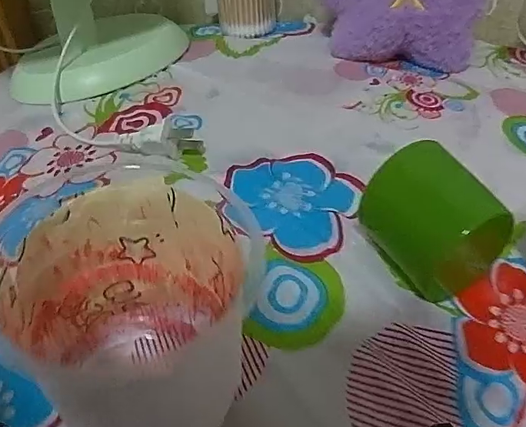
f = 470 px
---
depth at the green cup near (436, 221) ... 164 mm
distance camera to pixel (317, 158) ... 266 mm
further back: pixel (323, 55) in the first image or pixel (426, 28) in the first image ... pixel (323, 55) in the first image
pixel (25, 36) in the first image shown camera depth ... 475 mm
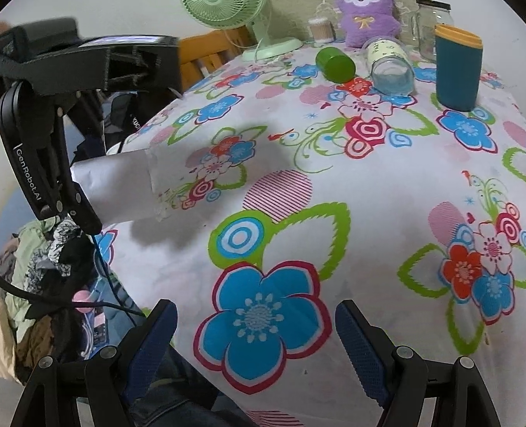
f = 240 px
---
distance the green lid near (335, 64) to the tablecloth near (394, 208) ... 245 mm
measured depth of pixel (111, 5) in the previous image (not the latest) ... 471 mm
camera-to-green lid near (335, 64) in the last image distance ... 283 mm
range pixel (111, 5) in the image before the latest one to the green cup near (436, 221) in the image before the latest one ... 447 mm
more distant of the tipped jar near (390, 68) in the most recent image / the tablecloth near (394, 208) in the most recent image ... the tipped jar
